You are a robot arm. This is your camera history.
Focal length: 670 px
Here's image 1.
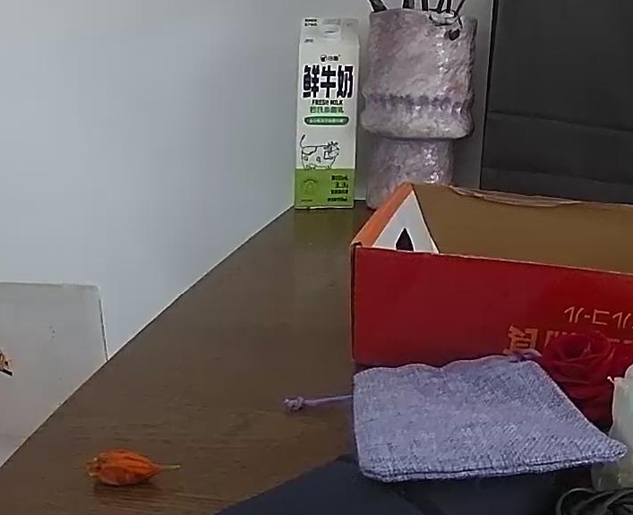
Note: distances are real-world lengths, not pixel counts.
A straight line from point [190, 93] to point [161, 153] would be 9.8 centimetres long.
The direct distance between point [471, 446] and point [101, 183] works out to 87.0 centimetres.
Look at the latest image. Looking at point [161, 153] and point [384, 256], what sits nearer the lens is point [384, 256].
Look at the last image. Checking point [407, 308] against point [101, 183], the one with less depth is point [407, 308].
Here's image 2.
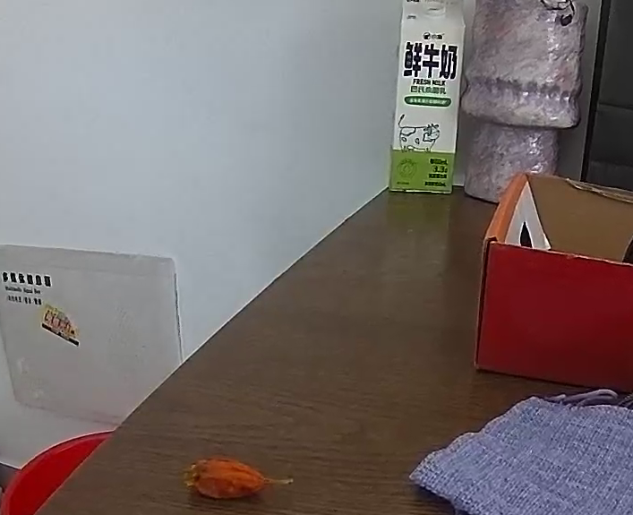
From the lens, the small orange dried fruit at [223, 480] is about 24.4 centimetres away.
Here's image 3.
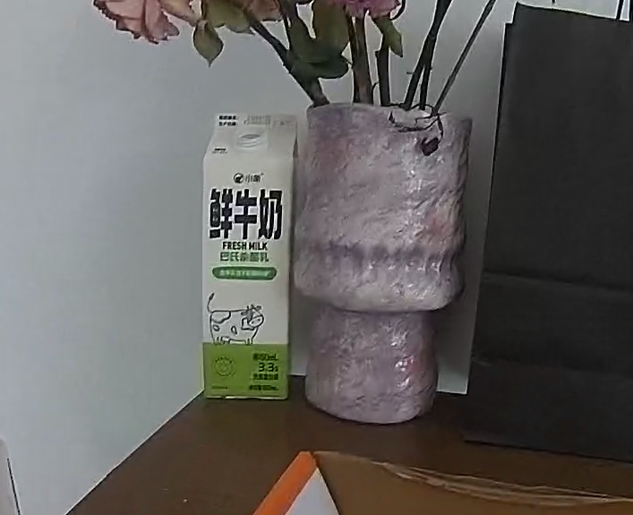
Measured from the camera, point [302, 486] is 28.2 centimetres away.
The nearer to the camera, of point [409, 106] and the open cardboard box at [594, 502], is the open cardboard box at [594, 502].
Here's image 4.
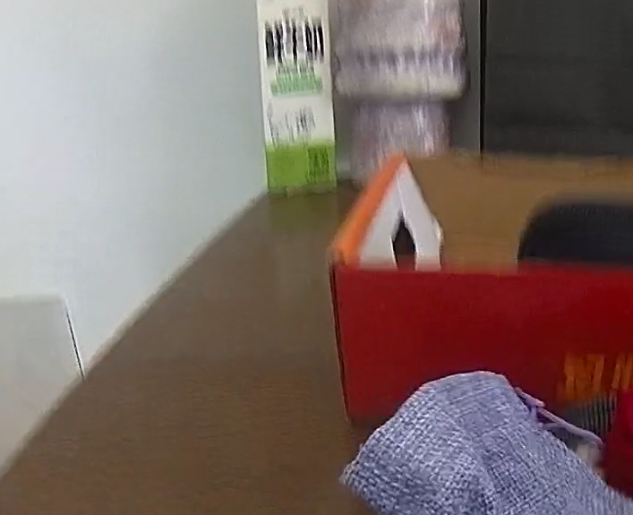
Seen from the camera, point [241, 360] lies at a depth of 34.3 centimetres.
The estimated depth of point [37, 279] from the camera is 92.4 centimetres.
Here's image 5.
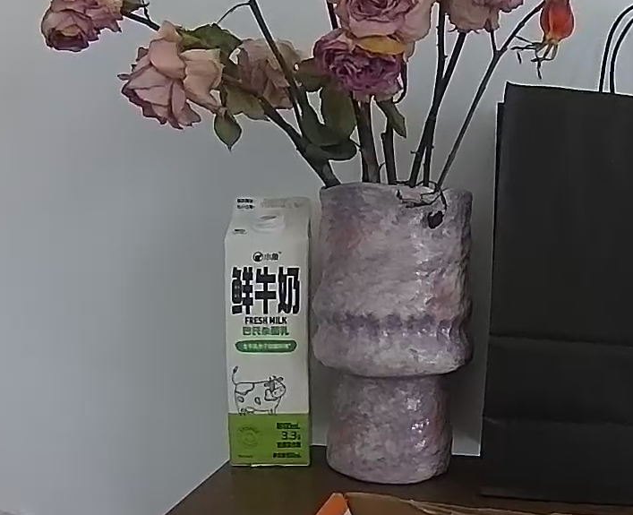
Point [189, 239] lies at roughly 68.8 centimetres from the camera.
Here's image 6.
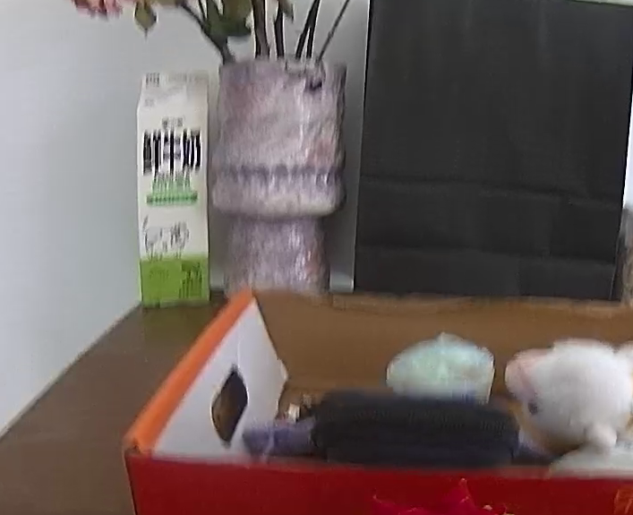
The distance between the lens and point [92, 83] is 74.2 centimetres.
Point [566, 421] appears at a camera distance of 28.4 centimetres.
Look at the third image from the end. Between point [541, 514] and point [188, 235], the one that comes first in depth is point [541, 514].
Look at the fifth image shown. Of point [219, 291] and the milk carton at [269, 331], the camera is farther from point [219, 291].
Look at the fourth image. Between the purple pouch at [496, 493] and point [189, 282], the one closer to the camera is the purple pouch at [496, 493].
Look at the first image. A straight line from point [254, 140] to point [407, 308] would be 60.3 centimetres long.
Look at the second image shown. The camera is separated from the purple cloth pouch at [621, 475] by 23.0 centimetres.
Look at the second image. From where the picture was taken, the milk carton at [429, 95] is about 73.5 centimetres away.
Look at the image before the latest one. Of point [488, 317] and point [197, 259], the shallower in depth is point [488, 317].
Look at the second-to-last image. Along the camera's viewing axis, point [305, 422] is 56.7 centimetres out.
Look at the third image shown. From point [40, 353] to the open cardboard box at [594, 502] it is 65.1 centimetres.
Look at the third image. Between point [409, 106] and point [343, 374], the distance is 20.8 centimetres.
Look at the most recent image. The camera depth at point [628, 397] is 28.4 centimetres.
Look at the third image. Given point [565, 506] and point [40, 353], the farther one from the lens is point [40, 353].
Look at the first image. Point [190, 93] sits 92.1 centimetres from the camera.
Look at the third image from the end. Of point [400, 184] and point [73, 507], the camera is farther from point [400, 184].
